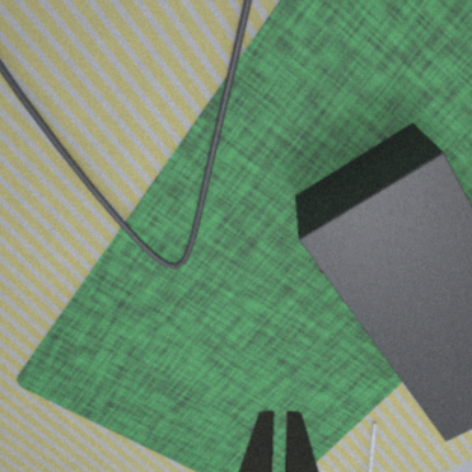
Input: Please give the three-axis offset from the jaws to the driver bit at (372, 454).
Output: 7 cm right, 29 cm down and 23 cm forward
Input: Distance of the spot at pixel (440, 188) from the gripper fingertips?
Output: approx. 19 cm
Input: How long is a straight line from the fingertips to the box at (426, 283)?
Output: approx. 20 cm
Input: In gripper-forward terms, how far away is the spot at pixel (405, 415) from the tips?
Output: approx. 23 cm
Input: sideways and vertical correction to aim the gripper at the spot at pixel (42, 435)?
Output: 21 cm left and 26 cm down
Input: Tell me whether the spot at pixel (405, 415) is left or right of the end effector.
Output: right
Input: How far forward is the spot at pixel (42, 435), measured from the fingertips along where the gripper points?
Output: approx. 23 cm
